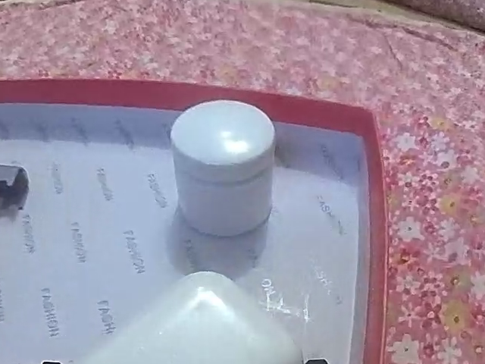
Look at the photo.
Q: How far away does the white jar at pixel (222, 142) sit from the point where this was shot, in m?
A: Roughly 0.171 meters from the viewpoint.
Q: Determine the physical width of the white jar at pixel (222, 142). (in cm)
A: 3.7 centimeters or so.
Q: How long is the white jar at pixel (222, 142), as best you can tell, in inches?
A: It's 2.2 inches long.
